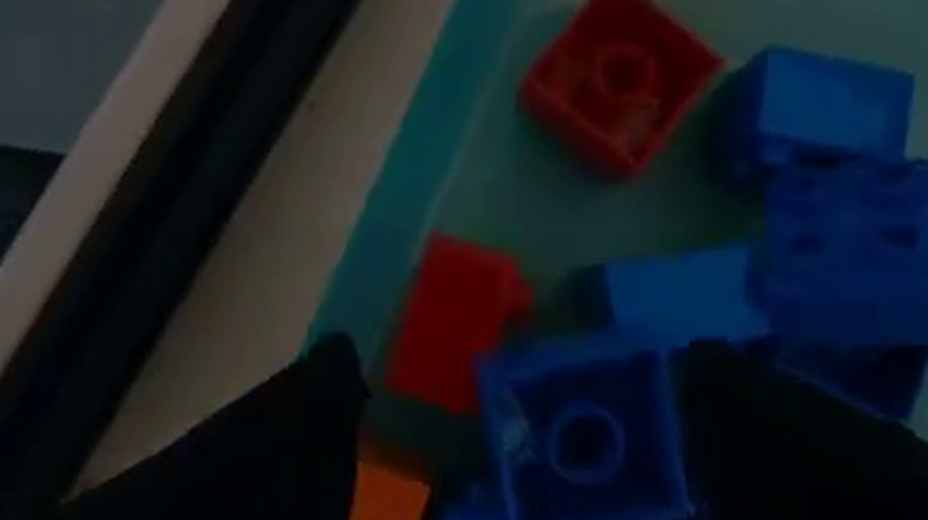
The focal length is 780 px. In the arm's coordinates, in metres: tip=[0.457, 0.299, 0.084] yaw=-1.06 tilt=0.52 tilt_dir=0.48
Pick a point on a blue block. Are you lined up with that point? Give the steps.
Blue block: at (585, 440)
Going straight down, the gripper lands at: (519, 378)
Offset right in the picture ≈ 0.013 m
Offset up in the picture ≈ -0.011 m
Picture right, in the arm's axes = (cos(yaw), sin(yaw)) = (cos(-1.06), sin(-1.06)) = (0.489, -0.872)
Picture up, in the arm's axes = (-sin(yaw), cos(yaw)) = (0.872, 0.489)
Move = offset right × picture right + offset up × picture up = 0.013 × (0.489, -0.872) + (-0.011) × (0.872, 0.489) = (-0.003, -0.017) m
Goal = tip + move = (0.457, 0.299) + (-0.003, -0.017) = (0.454, 0.282) m
Distance to move = √((-0.003)² + (-0.017)²) = 0.017 m
Lined up (within 0.02 m)? 0.017 < 0.02, so yes
